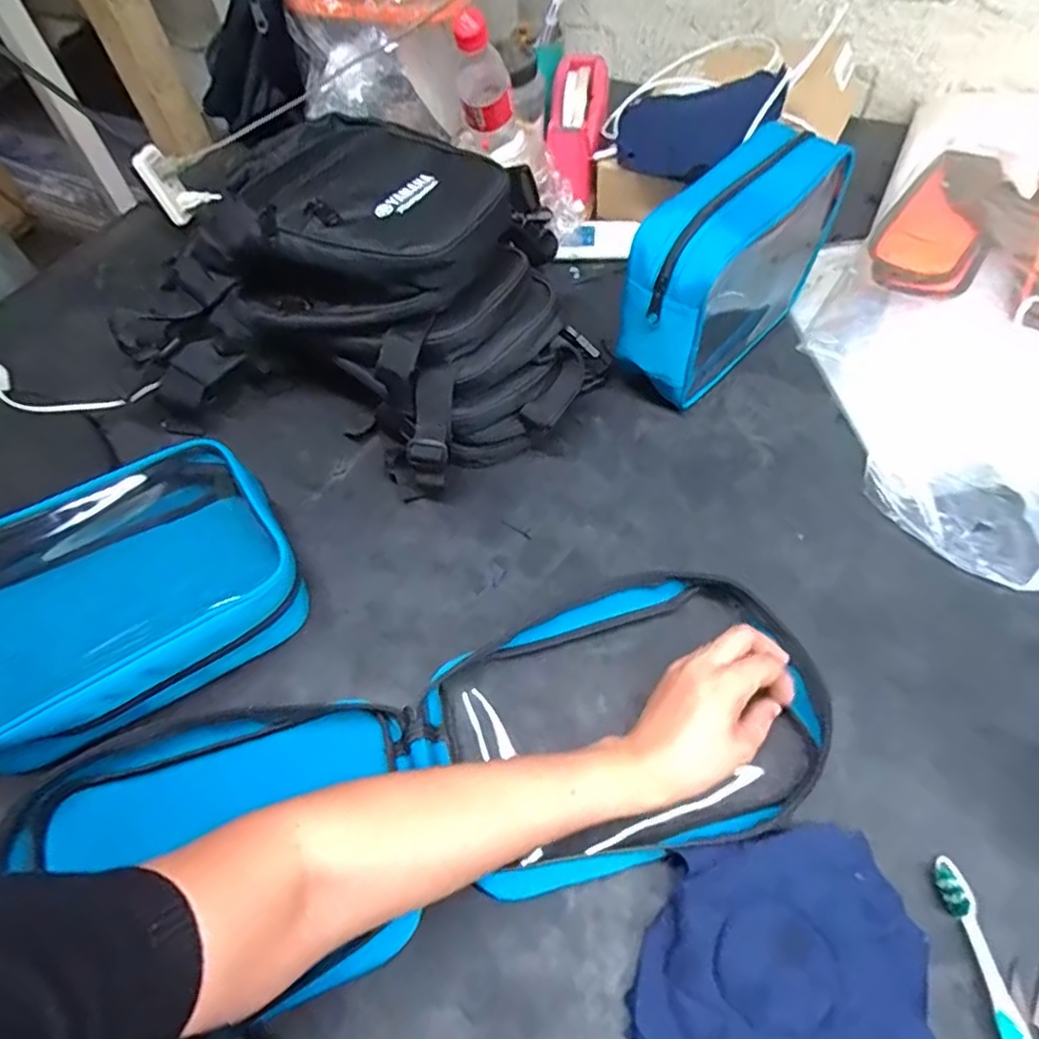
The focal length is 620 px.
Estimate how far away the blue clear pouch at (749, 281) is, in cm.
58.9
